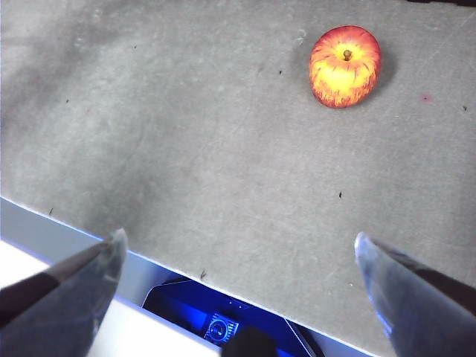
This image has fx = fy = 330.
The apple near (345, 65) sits 0.237m from the gripper's fingertips.
